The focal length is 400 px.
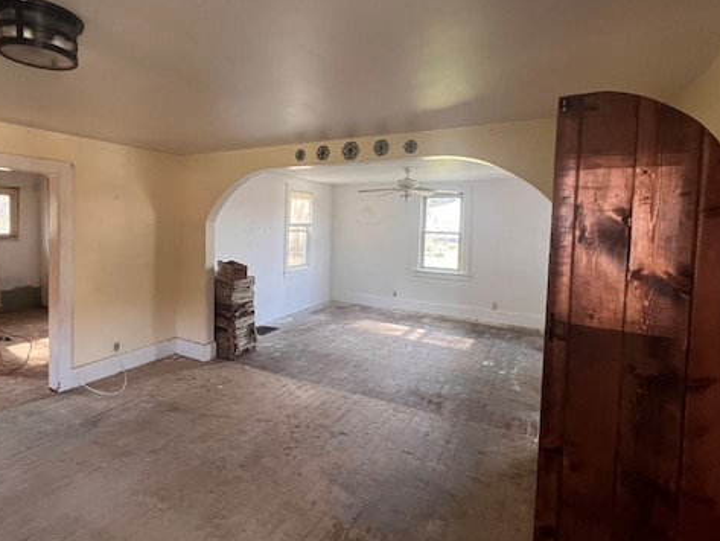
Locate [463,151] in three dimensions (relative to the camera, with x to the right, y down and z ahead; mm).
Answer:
(759, -909, 3061)

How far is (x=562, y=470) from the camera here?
1849mm

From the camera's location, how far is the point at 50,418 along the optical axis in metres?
3.00

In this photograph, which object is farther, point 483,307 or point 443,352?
point 483,307

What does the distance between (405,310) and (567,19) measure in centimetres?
640

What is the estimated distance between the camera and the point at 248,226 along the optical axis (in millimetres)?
5680

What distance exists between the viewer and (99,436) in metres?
2.81

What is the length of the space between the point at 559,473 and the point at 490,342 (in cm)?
414

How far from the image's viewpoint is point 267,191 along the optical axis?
6.01m

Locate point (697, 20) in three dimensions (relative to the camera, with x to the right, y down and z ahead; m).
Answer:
(1.19, -0.90, 1.50)

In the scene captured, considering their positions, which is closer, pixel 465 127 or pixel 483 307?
pixel 465 127

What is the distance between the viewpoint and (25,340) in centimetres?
485

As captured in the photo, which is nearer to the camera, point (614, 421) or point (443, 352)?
point (614, 421)

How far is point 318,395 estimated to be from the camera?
3.78m

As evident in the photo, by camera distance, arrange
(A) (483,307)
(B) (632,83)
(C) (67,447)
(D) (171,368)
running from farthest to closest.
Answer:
1. (A) (483,307)
2. (D) (171,368)
3. (C) (67,447)
4. (B) (632,83)

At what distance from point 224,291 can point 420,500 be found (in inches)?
118

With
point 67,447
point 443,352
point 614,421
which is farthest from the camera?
point 443,352

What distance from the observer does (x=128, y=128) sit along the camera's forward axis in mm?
3009

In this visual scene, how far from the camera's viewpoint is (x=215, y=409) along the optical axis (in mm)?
3357

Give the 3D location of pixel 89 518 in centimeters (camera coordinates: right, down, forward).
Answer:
(-142, 129, 206)

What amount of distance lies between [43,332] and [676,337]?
666 centimetres

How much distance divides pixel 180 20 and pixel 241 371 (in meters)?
3.56

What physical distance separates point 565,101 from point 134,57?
186 cm
